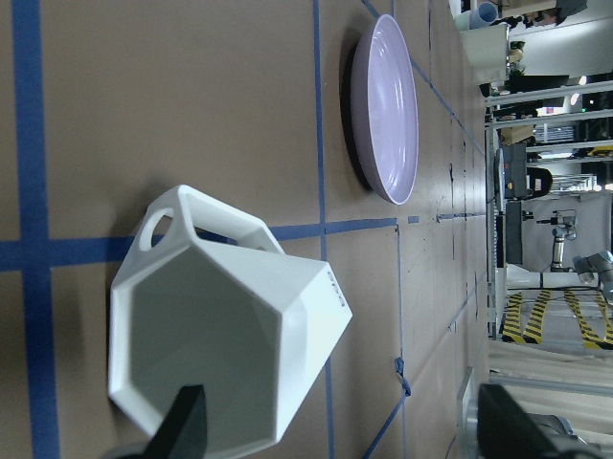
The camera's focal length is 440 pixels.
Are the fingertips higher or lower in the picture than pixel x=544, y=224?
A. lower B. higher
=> A.
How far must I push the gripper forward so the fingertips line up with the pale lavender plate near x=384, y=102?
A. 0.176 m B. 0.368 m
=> B.
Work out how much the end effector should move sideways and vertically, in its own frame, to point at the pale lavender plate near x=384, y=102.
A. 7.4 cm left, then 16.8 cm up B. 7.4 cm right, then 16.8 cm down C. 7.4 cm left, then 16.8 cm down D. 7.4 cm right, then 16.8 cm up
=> D.
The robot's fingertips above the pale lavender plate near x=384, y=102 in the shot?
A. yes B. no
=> B.
